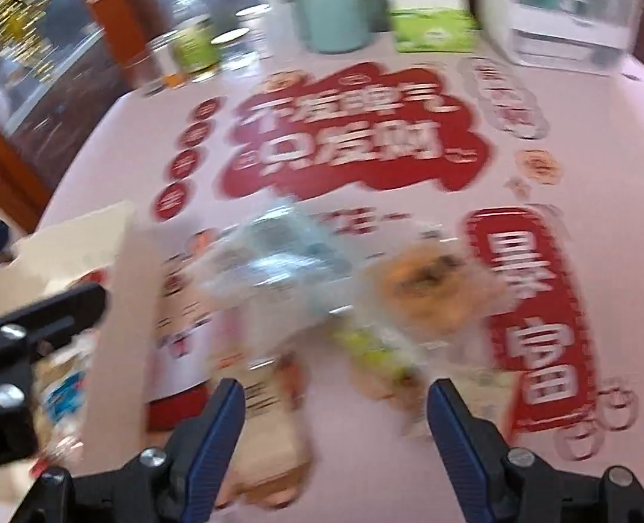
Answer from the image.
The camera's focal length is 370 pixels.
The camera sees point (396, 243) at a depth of 32.4 centimeters.
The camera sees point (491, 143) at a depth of 37.5 centimeters.
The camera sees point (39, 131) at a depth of 107.2 centimeters.
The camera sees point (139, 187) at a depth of 45.7 centimeters.
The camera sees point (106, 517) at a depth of 5.9 centimeters.
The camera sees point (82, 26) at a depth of 130.6 centimeters.
